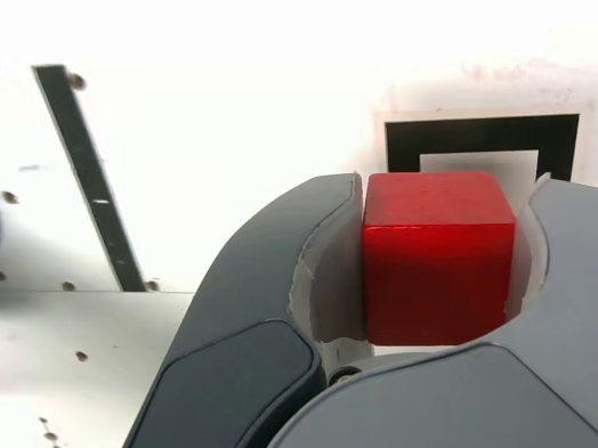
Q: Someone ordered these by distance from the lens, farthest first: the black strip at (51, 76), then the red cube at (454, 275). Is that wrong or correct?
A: Correct.
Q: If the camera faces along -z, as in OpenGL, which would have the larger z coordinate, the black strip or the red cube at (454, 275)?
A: The red cube.
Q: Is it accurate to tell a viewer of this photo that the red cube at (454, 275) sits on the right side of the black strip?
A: Yes.
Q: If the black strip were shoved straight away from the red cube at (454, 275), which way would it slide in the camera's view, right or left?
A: Left.
